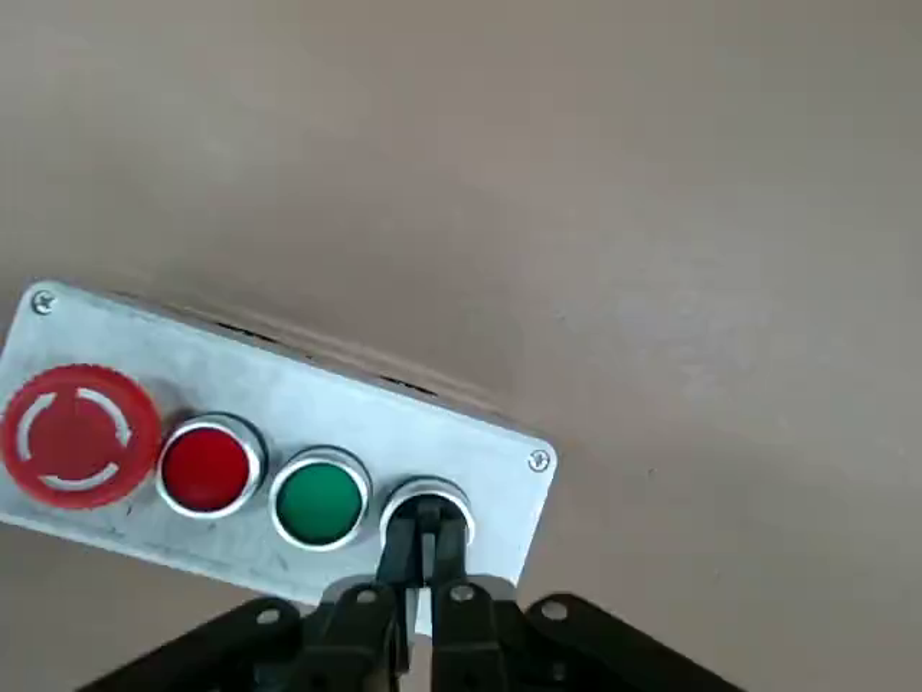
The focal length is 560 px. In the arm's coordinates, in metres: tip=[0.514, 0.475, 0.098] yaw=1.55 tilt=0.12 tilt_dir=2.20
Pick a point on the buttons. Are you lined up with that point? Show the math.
Buttons: pixel (319, 498)
Spot straight below the gripper: (424, 467)
Offset right in the image ~ -0.031 m
Offset up in the image ~ 0.012 m, ignoring height (the point only appears below the landing spot because of the viewpoint)
Image right, in the arm's axes = (cos(yaw), sin(yaw)) = (cos(1.55), sin(1.55)) = (0.021, 1.000)
Image up, in the arm's axes = (-sin(yaw), cos(yaw)) = (-1.000, 0.021)
Move = offset right * image right + offset up * image up = -0.031 * (0.021, 1.000) + 0.012 * (-1.000, 0.021) = (-0.013, -0.031) m
Target = tip + move = (0.514, 0.475) + (-0.013, -0.031) = (0.501, 0.444) m
Length of the move = sqrt((-0.013)**2 + (-0.031)**2) = 0.034 m
Lined up (within 0.02 m)? 0.034 >= 0.02, so no
